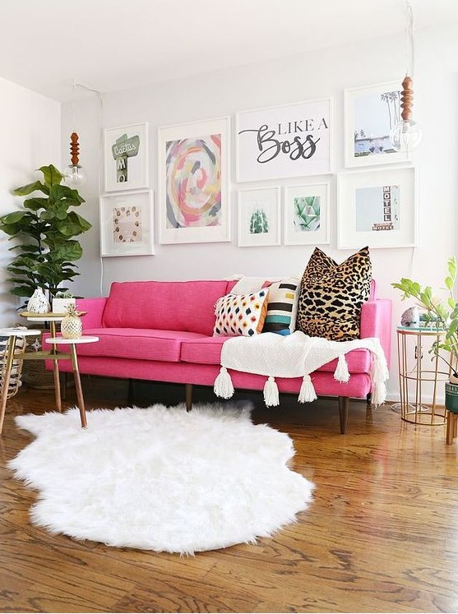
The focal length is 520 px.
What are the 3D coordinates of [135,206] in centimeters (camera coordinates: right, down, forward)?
(-83, -89, 464)

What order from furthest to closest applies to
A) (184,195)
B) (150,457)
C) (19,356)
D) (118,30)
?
(184,195)
(118,30)
(19,356)
(150,457)

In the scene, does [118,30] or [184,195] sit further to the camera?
[184,195]

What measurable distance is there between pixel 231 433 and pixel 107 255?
2599mm

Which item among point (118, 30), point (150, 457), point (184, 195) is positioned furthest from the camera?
point (184, 195)

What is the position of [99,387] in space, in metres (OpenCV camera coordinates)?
(-1.06, 0.66, 4.29)

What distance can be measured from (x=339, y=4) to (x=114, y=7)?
1413mm

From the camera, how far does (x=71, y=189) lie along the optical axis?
458 cm

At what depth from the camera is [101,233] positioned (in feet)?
15.7

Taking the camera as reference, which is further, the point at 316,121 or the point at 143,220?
the point at 143,220

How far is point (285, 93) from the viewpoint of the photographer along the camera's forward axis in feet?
13.2

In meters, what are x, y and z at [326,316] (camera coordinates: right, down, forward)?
(0.59, 0.06, 3.14)

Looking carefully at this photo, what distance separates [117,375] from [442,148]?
2635 mm

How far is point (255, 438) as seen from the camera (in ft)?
8.58

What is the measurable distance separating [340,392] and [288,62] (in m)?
2.64

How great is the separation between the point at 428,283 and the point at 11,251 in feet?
11.0

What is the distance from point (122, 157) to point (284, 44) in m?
1.72

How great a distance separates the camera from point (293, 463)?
90.7 inches

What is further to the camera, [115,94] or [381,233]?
[115,94]

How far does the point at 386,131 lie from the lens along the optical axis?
12.1 ft

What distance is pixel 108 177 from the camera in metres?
4.77

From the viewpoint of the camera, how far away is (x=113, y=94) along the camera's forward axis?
15.5ft

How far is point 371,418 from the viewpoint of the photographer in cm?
315
